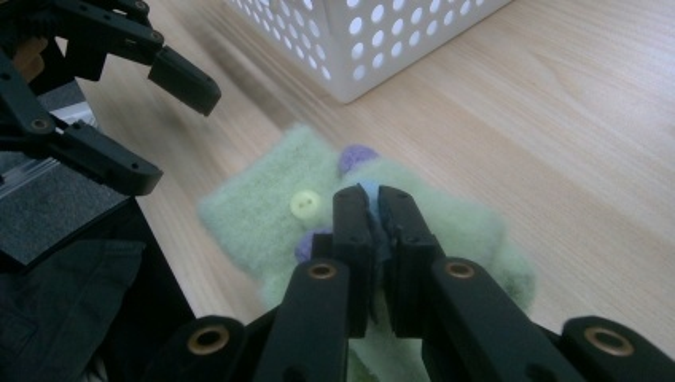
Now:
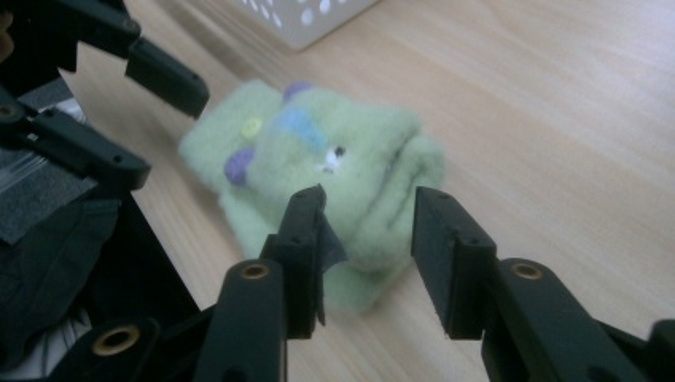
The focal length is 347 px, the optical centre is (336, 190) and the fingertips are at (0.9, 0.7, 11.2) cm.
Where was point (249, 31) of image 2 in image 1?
[292, 77]
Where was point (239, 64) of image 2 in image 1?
[281, 113]
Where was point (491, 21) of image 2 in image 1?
[553, 86]
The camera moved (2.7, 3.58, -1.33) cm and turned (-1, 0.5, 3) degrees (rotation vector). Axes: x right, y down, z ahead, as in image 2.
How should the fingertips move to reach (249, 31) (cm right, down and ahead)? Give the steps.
Same point in image 1: (292, 77)
Lens distortion: small
Without the rotation = (292, 77) rotated by (1, -0.5, -3) degrees = (283, 73)
Shift in y = 73 - 31 = 42 px
Pixels from centre = 73 - 190 = -117 px
Depth = (focal length × move down - pixels from centre × move ahead) / shift = (347 × 3.58 - (-117) × (-1.33)) / 42 = (1242.26 - 155.61) / 42 = 1086.65 / 42 = 25.9 cm
Right of the camera = (x - centre x) × depth / focal length = (249 - 336) × 25.9 / 347 = -6.5 cm
Down from the camera = (y - centre y) × depth / focal length = (31 - 190) × 25.9 / 347 = -11.9 cm
From the fingertips = (right, down, depth) - fingertips = (-6.5, -11.9, 25.9) - (0.9, 0.7, 11.2) = (-7.4, -12.6, 14.7) cm
Between the fingers? no
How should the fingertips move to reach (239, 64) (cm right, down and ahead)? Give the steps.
Same point in image 1: (281, 113)
Lens distortion: small
Without the rotation = (281, 113) rotated by (1, -0.5, -3) degrees = (274, 110)
Shift in y = 110 - 64 = 46 px
Pixels from centre = 110 - 190 = -80 px
Depth = (focal length × move down - pixels from centre × move ahead) / shift = (347 × 3.58 - (-80) × (-1.33)) / 46 = (1242.26 - 106.4) / 46 = 1135.86 / 46 = 24.7 cm
Right of the camera = (x - centre x) × depth / focal length = (239 - 336) × 24.7 / 347 = -6.9 cm
Down from the camera = (y - centre y) × depth / focal length = (64 - 190) × 24.7 / 347 = -9.0 cm
From the fingertips = (right, down, depth) - fingertips = (-6.9, -9.0, 24.7) - (0.9, 0.7, 11.2) = (-7.8, -9.7, 13.5) cm
Between the fingers? no
